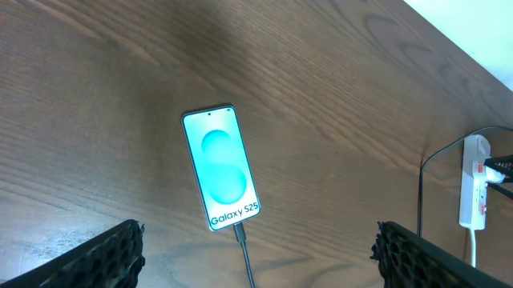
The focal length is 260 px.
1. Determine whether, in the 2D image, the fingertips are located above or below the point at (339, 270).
above
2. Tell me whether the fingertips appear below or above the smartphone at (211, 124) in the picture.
below
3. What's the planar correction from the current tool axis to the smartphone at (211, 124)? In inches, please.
left by 2.3 in, then down by 1.8 in
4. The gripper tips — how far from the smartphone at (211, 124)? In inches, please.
9.5 in
